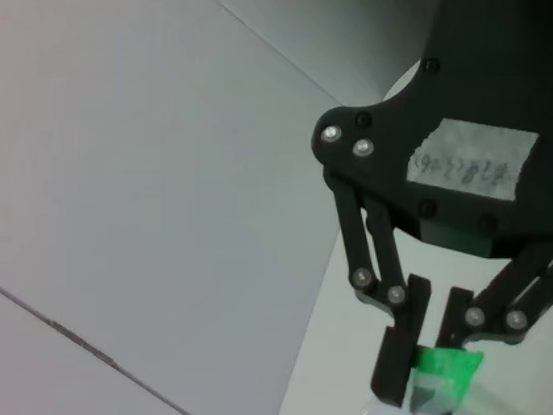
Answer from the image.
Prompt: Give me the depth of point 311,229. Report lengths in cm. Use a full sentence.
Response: The distance from the camera to point 311,229 is 70.3 cm.

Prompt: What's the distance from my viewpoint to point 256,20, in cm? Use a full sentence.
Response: Along the camera's viewing axis, point 256,20 is 83.7 cm out.

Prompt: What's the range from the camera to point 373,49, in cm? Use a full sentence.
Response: The estimated depth of point 373,49 from the camera is 95.9 cm.

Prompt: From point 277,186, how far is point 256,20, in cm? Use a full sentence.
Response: The 3D distance between point 277,186 and point 256,20 comes to 22.0 cm.

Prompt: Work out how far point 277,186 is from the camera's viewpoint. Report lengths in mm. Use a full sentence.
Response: From the lens, point 277,186 is about 710 mm away.

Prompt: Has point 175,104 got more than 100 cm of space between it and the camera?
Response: no

